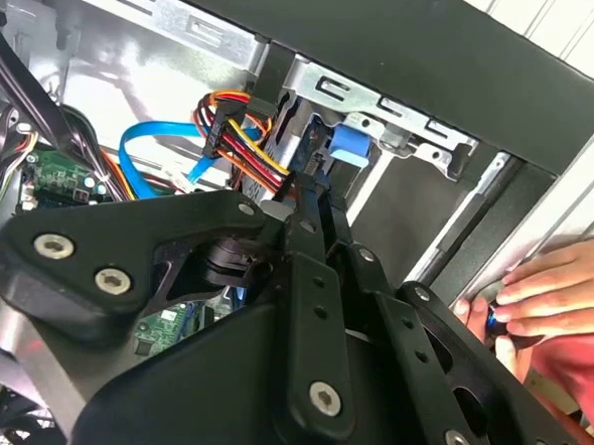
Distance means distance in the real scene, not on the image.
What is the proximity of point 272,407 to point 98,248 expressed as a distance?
0.042m

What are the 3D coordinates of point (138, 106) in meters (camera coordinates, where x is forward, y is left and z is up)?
(0.297, 0.119, 0.088)

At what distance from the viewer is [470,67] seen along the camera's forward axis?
0.141 m

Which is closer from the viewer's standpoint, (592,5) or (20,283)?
(20,283)

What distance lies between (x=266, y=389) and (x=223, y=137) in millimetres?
123

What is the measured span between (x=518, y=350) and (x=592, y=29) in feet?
1.044

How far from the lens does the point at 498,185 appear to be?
0.561 feet

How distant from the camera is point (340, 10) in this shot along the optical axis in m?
0.127

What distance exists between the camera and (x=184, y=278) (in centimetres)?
10.8

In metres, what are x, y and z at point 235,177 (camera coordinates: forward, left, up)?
(0.263, 0.041, 0.029)

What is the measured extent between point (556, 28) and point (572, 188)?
16.0 centimetres

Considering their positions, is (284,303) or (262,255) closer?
(284,303)

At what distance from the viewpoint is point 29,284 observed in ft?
0.204

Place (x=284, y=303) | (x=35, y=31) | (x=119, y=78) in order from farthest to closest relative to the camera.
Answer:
(x=119, y=78), (x=35, y=31), (x=284, y=303)

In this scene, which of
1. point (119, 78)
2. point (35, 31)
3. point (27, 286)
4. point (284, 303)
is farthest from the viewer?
point (119, 78)

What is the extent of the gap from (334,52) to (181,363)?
0.359ft

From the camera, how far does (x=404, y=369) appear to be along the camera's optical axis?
0.255 feet

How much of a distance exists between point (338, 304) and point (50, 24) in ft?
0.746

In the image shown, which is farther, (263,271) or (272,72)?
(272,72)

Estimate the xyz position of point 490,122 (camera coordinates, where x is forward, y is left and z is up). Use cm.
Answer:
(15.2, -7.3, 3.8)

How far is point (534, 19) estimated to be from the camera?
30.3 centimetres

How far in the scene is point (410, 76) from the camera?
0.459 feet

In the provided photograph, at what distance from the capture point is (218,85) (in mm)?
297
